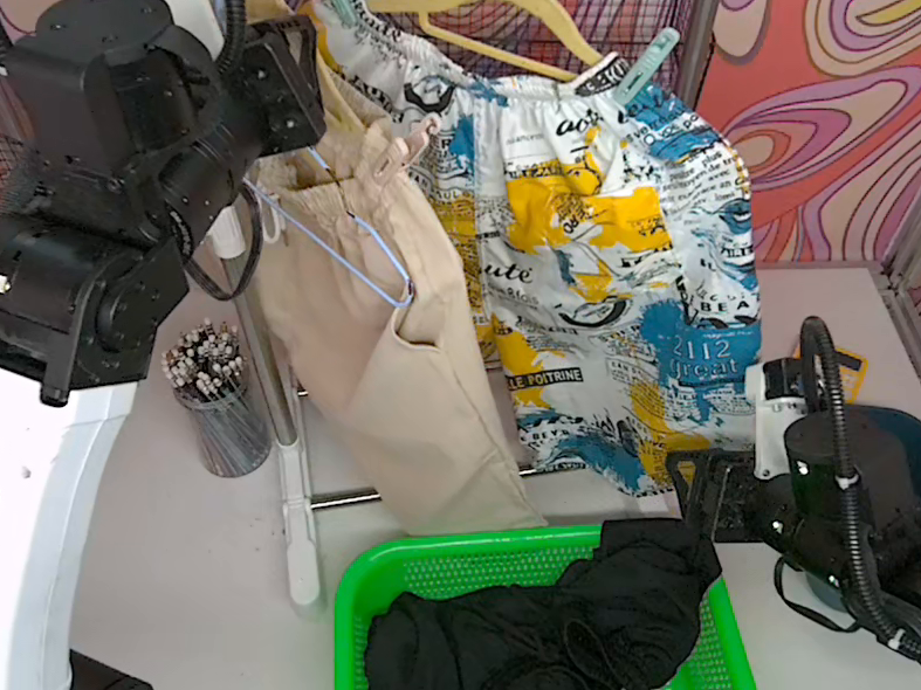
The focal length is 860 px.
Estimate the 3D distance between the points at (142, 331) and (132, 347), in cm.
0.9
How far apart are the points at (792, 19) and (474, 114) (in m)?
0.510
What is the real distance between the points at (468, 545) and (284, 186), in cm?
39.7
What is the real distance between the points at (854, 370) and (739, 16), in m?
0.462
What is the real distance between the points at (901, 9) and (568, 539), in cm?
70.8
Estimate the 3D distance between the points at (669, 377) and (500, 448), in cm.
17.3
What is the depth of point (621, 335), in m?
0.808
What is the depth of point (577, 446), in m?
0.944
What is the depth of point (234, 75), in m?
0.473
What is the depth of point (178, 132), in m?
0.397
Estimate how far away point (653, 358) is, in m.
0.796
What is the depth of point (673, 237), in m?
0.674
